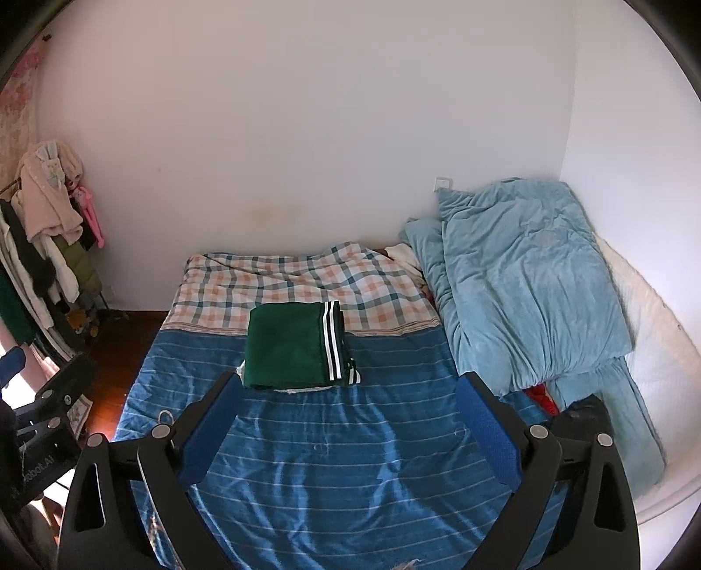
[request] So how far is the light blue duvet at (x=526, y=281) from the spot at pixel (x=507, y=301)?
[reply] 15.2 centimetres
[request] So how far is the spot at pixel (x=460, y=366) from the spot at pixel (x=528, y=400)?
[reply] 39.4 centimetres
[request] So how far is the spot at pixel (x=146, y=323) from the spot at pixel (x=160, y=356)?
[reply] 107.9 centimetres
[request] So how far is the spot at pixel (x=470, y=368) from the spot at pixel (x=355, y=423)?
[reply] 46.8 centimetres
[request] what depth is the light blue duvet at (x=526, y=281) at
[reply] 104.3 centimetres
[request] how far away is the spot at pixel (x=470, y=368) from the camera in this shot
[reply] 92.0 centimetres
